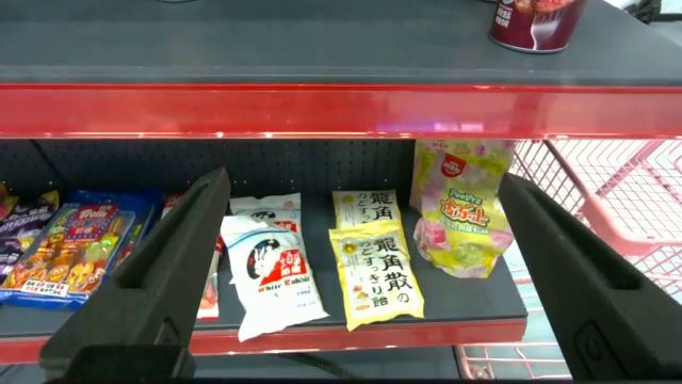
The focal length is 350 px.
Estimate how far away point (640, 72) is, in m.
0.263
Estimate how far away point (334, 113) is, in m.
0.252
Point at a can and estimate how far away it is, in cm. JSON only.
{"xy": [534, 22], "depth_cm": 27.2}
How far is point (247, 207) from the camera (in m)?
0.639
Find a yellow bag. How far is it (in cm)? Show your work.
Location: (379, 288)
Endpoints: (340, 280), (409, 267)
Span in the image = sqrt((409 - 340)**2 + (280 - 267)**2) = 70 px
True span ~ 11.3 cm
Distance = focal length * true span / span in the image = 350 * 11.3 / 70 = 56.5 cm
